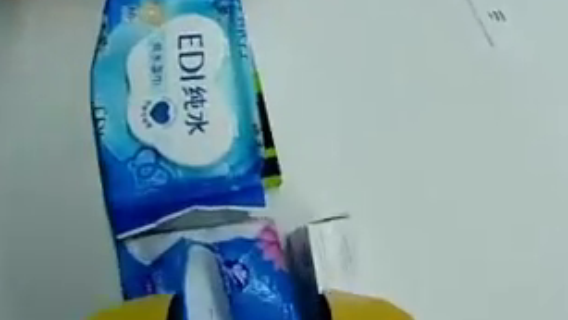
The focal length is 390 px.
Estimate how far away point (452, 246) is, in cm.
26.8
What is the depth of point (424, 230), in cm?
27.3
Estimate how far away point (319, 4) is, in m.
0.34
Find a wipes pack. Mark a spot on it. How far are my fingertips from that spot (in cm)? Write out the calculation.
Where the fingertips would meet: pixel (276, 283), depth ~ 12.8 cm
Wipes pack: pixel (174, 98), depth ~ 26.0 cm
Ahead = object depth - fingertip depth = 26.0 - 12.8 = 13.2 cm
Right of the fingertips ~ -5.8 cm
Down from the fingertips ~ -7.3 cm
Distance = sqrt(ahead**2 + right**2 + down**2) = sqrt(13.2**2 + (-5.8)**2 + (-7.3)**2) = 16.2 cm
